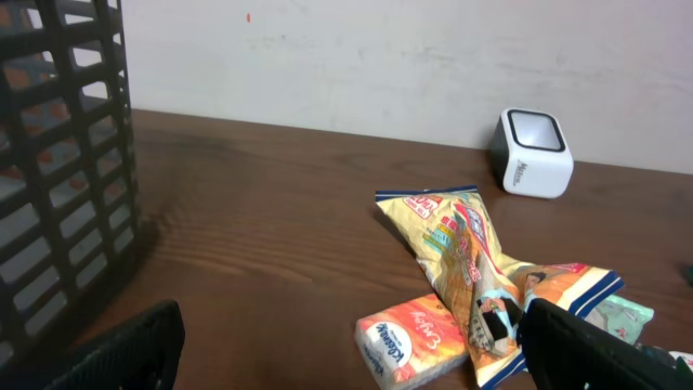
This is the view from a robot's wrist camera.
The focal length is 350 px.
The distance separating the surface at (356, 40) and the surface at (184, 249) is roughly 39 cm.
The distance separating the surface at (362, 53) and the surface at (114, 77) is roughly 39 cm.
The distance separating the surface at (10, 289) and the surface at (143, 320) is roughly 17 cm.
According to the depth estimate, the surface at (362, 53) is 54 cm from the camera.
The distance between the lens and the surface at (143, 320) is 8 cm.
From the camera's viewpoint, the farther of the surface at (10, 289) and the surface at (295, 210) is the surface at (295, 210).
